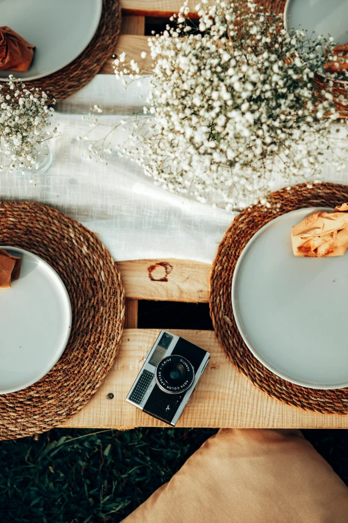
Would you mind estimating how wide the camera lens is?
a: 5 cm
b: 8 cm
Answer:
a
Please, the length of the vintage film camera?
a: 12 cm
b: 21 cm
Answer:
a
